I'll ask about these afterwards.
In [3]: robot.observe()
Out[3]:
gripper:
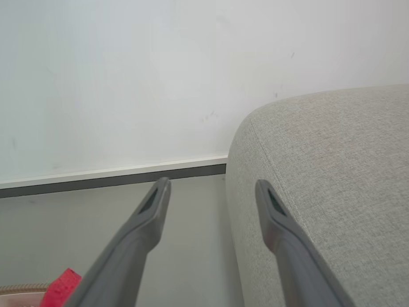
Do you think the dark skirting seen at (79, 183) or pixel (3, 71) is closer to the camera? pixel (3, 71)
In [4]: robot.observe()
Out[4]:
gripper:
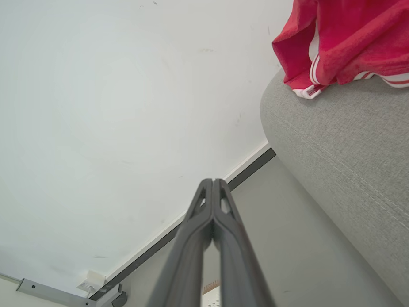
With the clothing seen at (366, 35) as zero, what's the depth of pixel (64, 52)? 38.9cm
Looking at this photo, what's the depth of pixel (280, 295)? 47.0cm
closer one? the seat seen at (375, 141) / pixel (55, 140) the seat seen at (375, 141)
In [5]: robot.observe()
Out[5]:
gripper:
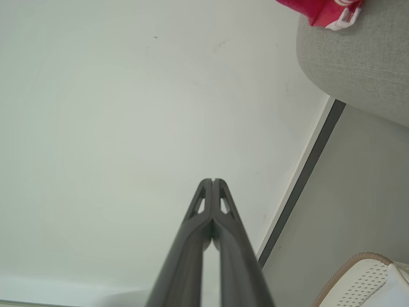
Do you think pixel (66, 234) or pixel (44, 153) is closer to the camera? pixel (44, 153)
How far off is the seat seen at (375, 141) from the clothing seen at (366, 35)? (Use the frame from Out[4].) 9.3cm
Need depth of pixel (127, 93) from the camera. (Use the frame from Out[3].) 56.5cm
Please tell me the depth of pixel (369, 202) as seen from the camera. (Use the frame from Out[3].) 15.5cm
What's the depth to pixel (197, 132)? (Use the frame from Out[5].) 66.9cm
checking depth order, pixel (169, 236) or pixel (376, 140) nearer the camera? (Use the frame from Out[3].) pixel (376, 140)
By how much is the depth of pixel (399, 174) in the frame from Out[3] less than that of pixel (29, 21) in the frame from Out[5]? 37.5cm
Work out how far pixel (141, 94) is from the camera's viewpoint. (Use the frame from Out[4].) 63.9cm
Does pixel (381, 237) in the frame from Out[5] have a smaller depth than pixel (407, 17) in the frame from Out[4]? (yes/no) no
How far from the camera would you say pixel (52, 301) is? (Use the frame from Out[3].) 30.0cm
